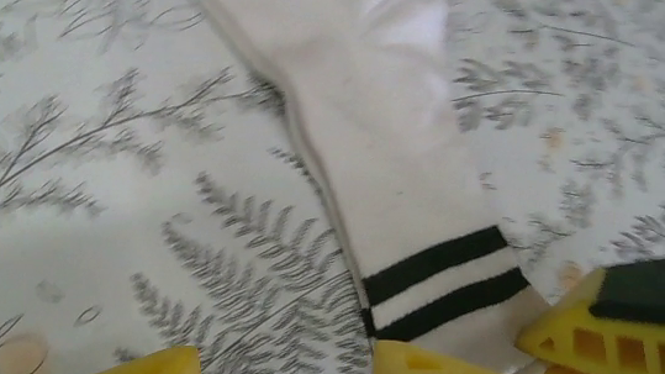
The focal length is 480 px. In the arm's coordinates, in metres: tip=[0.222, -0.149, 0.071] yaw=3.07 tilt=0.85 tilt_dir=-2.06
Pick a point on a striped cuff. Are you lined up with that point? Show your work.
Striped cuff: pixel (443, 283)
Spot straight below the gripper: (201, 359)
Error right in the picture ≈ 0.089 m
Error up in the picture ≈ 0.025 m
Picture right, in the arm's axes = (cos(yaw), sin(yaw)) = (cos(3.07), sin(3.07)) = (-0.997, 0.072)
Picture up, in the arm's axes = (-sin(yaw), cos(yaw)) = (-0.072, -0.997)
Move = error right × picture right + error up × picture up = 0.089 × (-0.997, 0.072) + 0.025 × (-0.072, -0.997) = (-0.091, -0.019) m
Goal = tip + move = (0.222, -0.149) + (-0.091, -0.019) = (0.131, -0.168) m
Length of the move = √((-0.091)² + (-0.019)²) = 0.093 m
Lined up (within 0.02 m)? 0.093 ≥ 0.02, so no
